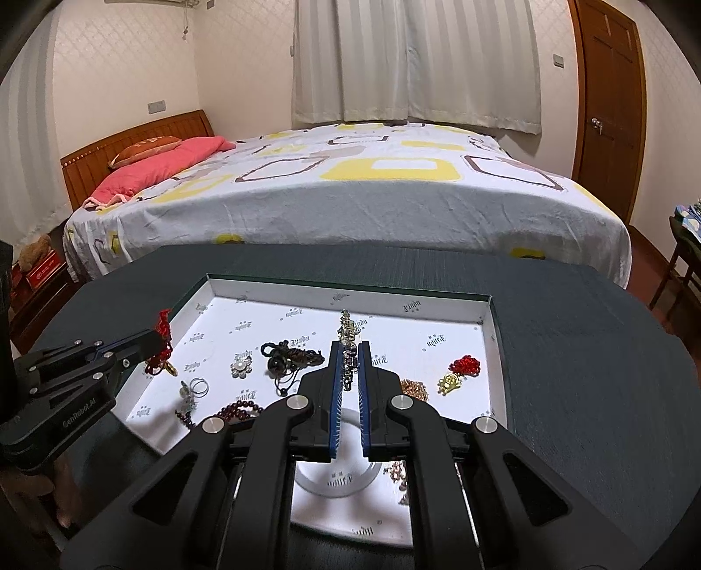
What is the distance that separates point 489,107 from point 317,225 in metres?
1.555

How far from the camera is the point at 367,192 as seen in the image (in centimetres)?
42.8

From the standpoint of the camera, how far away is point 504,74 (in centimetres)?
108.6

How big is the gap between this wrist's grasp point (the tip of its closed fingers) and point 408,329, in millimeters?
139

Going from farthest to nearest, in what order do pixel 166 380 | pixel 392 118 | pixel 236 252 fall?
pixel 392 118 → pixel 236 252 → pixel 166 380

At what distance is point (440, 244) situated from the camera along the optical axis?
423 mm

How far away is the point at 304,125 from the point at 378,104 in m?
0.542

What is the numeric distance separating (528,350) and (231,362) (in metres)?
0.296

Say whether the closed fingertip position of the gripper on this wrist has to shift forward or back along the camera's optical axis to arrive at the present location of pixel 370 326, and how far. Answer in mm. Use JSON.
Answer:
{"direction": "forward", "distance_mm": 135}

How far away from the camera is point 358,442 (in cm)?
17.2

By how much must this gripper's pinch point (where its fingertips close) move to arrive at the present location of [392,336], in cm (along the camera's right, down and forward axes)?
(3.9, 1.4, 12.2)

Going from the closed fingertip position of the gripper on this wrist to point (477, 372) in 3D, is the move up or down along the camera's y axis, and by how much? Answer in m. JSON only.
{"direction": "down", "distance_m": 0.040}

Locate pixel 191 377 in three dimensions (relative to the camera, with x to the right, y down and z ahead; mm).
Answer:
(-159, 95, 225)

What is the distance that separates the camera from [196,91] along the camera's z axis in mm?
1575

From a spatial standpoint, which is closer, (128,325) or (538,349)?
(538,349)

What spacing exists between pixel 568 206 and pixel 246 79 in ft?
7.113

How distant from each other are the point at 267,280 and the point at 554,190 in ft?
1.737

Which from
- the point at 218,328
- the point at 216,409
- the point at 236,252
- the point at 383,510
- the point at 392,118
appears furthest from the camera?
the point at 392,118

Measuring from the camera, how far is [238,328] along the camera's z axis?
27.7cm

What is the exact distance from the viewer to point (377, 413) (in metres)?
0.077

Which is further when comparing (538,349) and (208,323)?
(208,323)

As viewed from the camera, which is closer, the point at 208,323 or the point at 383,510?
the point at 383,510

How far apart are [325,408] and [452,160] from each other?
0.613m

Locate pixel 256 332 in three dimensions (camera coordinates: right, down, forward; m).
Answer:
(-0.099, 0.052, 0.271)

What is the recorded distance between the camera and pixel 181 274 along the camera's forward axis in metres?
0.414

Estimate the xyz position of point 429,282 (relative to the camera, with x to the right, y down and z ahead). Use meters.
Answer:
(0.102, -0.001, 0.341)

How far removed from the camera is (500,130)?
1360 millimetres
